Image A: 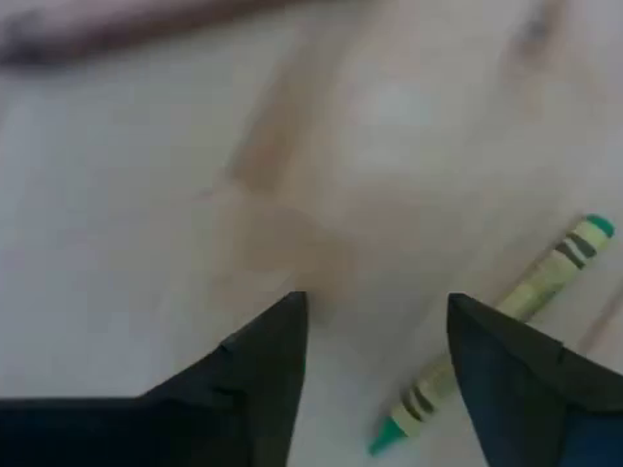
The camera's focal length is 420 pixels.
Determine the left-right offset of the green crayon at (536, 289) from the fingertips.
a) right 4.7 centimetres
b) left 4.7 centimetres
a
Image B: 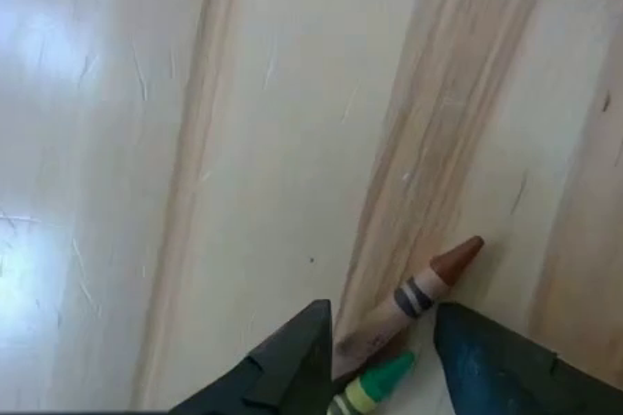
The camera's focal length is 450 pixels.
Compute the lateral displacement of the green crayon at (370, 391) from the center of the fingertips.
Left 0.5 centimetres.
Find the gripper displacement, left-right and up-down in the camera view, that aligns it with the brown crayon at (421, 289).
Right 0.7 centimetres / up 1.0 centimetres.
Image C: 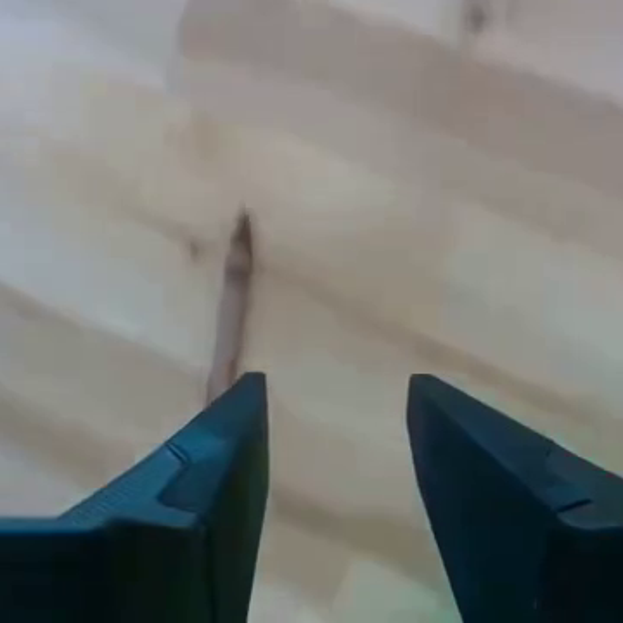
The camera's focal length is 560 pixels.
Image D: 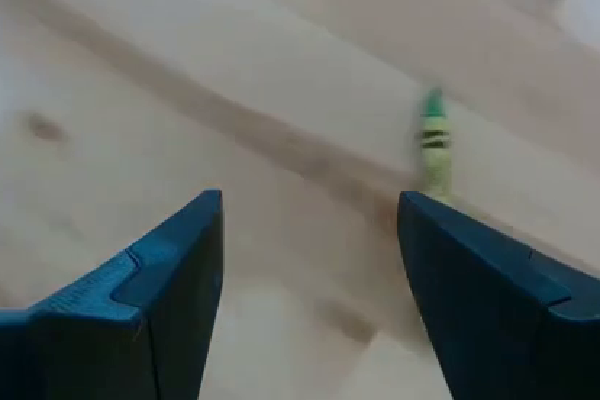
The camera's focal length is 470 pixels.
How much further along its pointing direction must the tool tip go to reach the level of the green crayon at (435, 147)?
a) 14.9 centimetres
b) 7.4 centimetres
b
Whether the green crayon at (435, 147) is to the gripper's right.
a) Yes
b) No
a
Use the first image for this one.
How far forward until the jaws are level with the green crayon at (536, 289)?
1.3 centimetres.
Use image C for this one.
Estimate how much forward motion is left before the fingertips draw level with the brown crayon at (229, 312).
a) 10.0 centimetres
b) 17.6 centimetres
a
